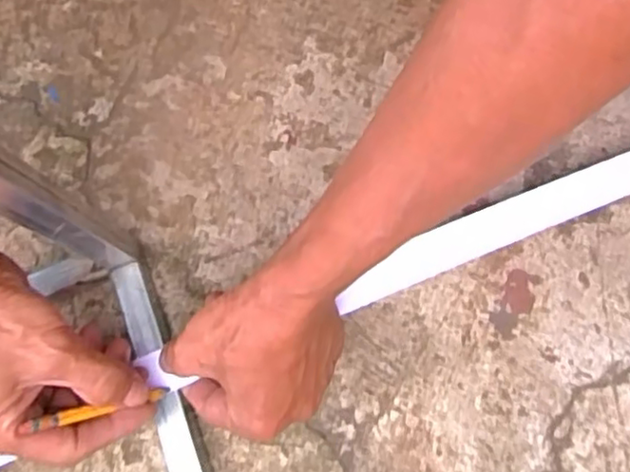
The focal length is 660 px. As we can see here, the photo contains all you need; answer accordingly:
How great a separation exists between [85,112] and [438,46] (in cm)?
34.4

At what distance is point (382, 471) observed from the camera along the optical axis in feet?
1.38

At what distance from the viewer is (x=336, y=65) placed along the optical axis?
19.31 inches

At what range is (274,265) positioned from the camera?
1.085 feet

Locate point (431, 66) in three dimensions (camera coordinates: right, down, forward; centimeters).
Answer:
(4.4, -6.4, 24.1)

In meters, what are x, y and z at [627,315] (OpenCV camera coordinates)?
(0.206, 0.052, 0.423)

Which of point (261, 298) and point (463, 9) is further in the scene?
point (261, 298)

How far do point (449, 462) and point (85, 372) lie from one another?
222 mm

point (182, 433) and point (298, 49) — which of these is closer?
point (182, 433)

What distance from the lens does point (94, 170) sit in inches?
19.31

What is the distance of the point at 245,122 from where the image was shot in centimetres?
48.8

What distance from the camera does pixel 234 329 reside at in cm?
34.3

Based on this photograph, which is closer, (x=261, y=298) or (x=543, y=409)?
(x=261, y=298)

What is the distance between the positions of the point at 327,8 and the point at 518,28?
0.32 metres

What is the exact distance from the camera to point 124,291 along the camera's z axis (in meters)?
0.44

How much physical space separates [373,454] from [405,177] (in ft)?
0.74

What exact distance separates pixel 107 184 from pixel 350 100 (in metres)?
0.19

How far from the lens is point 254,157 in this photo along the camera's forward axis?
481mm

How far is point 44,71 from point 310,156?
220mm

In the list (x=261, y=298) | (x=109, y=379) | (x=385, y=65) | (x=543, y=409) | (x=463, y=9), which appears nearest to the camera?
(x=463, y=9)

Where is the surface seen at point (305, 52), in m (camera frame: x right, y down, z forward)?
(-0.007, -0.142, 0.495)

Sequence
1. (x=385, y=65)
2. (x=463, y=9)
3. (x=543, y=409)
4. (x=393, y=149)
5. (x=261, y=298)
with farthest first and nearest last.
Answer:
1. (x=385, y=65)
2. (x=543, y=409)
3. (x=261, y=298)
4. (x=393, y=149)
5. (x=463, y=9)

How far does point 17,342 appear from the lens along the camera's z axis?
13.81 inches
